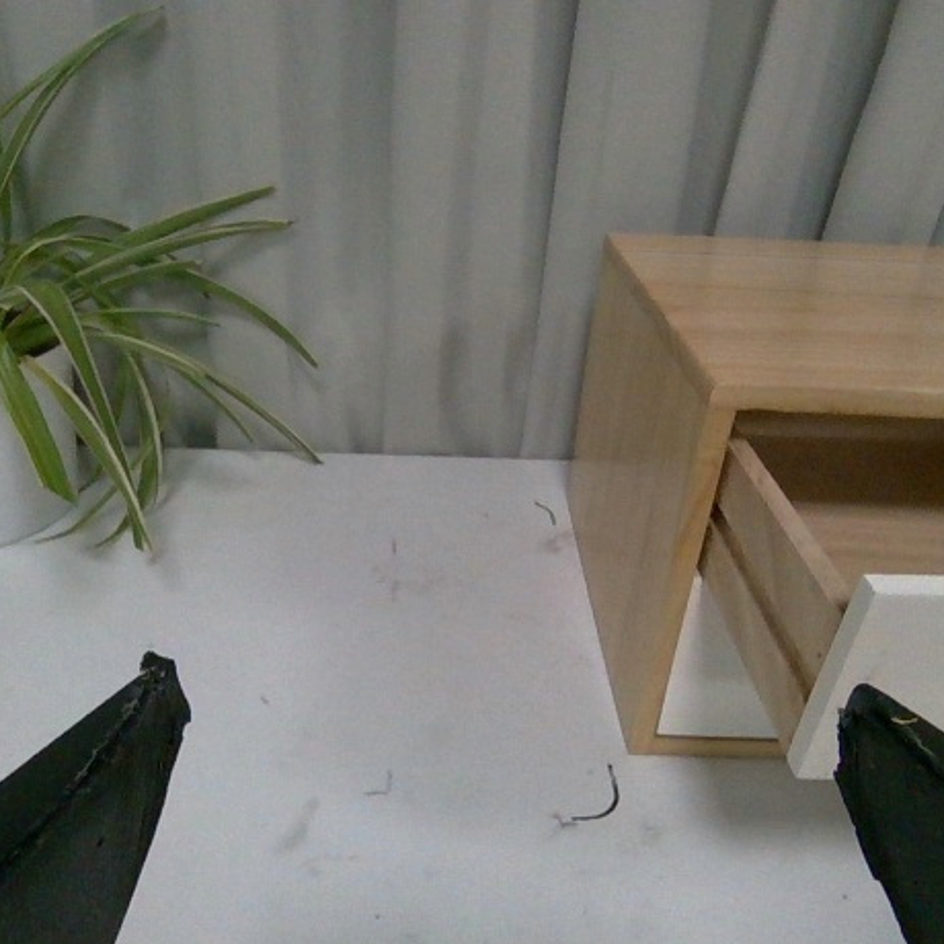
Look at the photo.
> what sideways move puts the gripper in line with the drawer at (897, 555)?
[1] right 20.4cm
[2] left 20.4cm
[1] right 20.4cm
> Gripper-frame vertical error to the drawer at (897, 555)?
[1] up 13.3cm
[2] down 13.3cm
[2] down 13.3cm
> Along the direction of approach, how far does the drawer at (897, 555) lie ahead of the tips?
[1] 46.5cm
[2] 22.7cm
[2] 22.7cm
